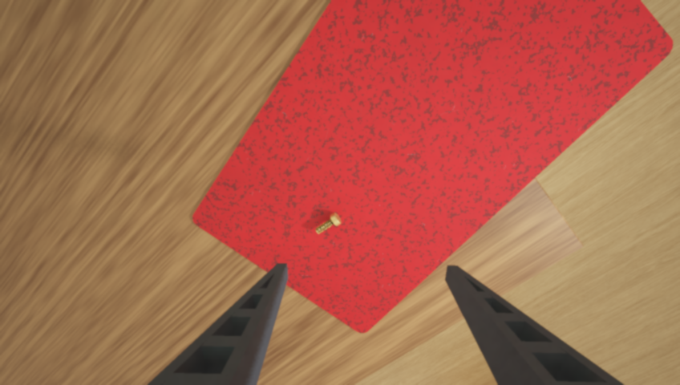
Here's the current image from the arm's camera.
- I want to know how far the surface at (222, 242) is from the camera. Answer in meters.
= 0.227
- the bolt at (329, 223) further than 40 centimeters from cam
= No.
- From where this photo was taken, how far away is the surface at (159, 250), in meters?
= 0.235
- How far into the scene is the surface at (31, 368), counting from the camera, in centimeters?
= 29.1
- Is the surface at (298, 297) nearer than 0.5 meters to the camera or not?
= Yes.
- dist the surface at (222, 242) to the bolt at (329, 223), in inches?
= 4.2
